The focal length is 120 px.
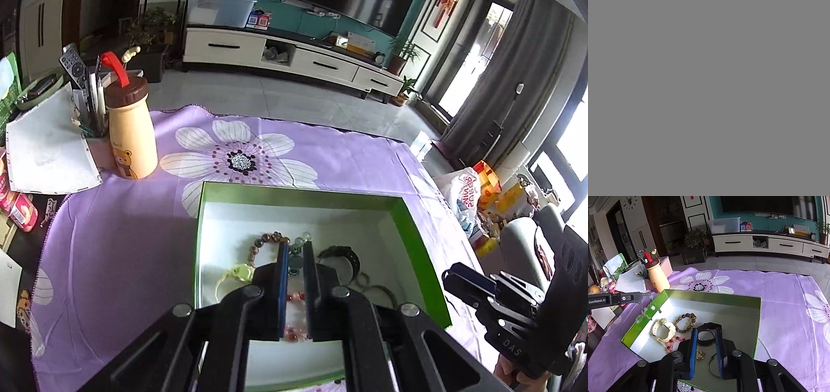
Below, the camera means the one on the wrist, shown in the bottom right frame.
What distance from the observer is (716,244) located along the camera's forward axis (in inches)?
67.88

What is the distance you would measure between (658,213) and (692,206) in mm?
2093

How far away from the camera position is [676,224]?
307.7 centimetres

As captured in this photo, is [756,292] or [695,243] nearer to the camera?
[756,292]

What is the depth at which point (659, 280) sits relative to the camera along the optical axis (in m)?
0.44

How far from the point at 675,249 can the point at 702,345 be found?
308.2 centimetres

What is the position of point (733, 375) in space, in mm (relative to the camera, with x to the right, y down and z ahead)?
(16, 53, 63)

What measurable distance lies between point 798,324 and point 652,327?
391mm

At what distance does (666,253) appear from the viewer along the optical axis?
268.8 centimetres

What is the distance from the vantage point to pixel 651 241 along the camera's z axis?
229.8cm

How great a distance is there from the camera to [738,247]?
65.36 inches

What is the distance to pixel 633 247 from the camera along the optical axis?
2.50 meters

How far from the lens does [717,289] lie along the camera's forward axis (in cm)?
41.9

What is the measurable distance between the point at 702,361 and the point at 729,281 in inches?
12.24

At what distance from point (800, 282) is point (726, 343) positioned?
1.489ft

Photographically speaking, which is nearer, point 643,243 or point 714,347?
point 714,347

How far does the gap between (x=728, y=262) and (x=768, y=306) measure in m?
1.44

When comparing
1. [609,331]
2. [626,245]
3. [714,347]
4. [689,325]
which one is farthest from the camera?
[626,245]

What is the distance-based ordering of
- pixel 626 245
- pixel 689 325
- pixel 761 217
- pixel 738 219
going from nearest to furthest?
pixel 689 325, pixel 738 219, pixel 761 217, pixel 626 245

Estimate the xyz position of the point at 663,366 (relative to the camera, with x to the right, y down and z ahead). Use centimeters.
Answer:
(-2.9, 4.6, 6.1)

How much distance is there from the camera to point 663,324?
27.2 centimetres

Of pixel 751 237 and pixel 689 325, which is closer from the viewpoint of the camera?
pixel 689 325

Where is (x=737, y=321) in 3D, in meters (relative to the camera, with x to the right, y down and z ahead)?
(0.073, 0.068, 0.288)
